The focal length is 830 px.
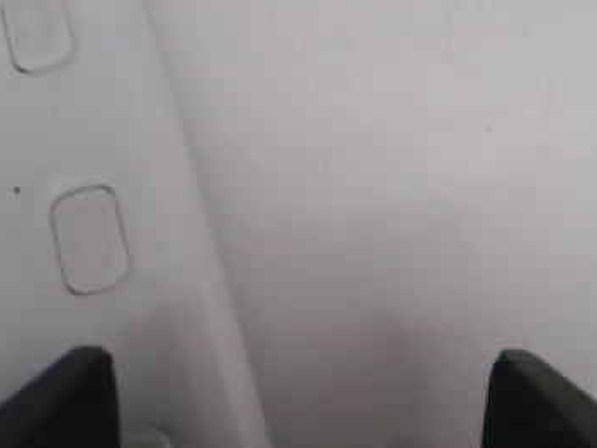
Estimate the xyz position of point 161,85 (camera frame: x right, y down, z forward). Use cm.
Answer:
(-2.6, -2.7, 16.1)

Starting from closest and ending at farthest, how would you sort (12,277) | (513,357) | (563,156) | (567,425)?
1. (567,425)
2. (513,357)
3. (12,277)
4. (563,156)

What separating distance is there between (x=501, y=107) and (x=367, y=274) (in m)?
0.04

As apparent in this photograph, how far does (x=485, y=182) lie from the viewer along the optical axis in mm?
162

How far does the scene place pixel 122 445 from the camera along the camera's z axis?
0.13 metres

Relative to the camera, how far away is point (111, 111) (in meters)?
0.15

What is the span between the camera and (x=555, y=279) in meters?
0.16

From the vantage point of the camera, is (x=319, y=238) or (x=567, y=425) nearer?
(x=567, y=425)

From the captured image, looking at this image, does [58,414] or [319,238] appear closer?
[58,414]

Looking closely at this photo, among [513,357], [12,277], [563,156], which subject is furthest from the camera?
[563,156]

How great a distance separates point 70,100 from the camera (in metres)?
0.15

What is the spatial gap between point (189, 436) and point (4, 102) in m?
0.07

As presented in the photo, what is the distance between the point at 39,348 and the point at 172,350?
0.071 feet

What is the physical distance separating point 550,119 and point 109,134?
0.08 metres

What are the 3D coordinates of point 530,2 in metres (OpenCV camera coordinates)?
(0.047, -0.045, 0.170)

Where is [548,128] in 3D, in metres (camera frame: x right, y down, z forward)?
(0.049, -0.019, 0.163)

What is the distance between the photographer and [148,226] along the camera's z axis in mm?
141

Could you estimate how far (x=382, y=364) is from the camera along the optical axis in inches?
6.16

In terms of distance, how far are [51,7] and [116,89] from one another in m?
0.02

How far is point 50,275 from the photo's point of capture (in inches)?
5.50

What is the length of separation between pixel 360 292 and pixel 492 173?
0.113 feet

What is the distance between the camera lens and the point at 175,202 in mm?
143

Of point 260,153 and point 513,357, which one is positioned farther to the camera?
point 260,153
